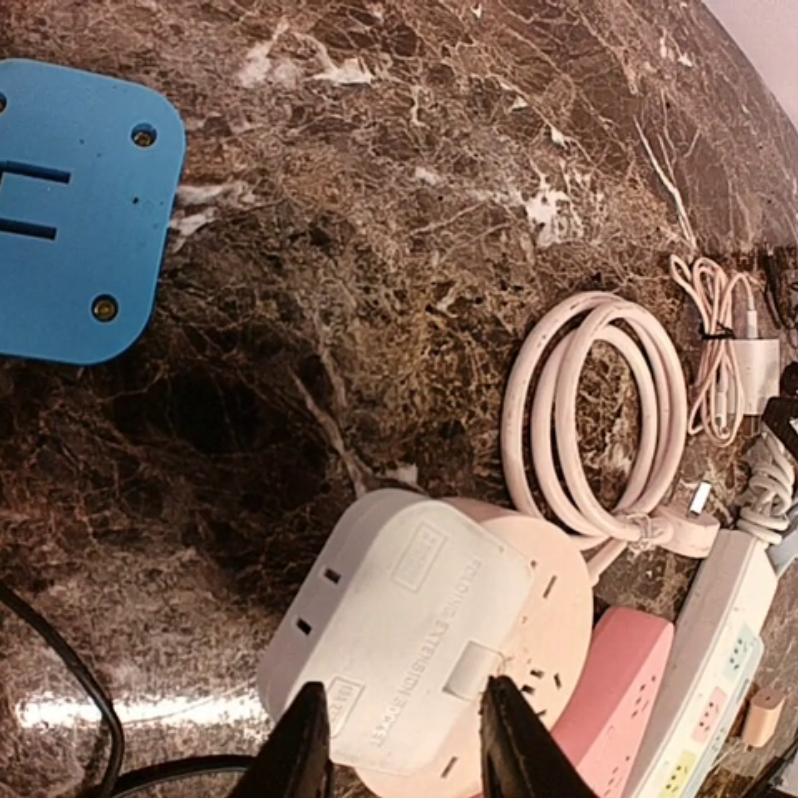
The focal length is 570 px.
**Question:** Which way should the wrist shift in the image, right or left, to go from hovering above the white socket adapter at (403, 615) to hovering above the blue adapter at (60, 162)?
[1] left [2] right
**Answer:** [1]

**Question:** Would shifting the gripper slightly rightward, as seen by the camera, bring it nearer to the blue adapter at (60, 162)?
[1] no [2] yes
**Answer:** [1]

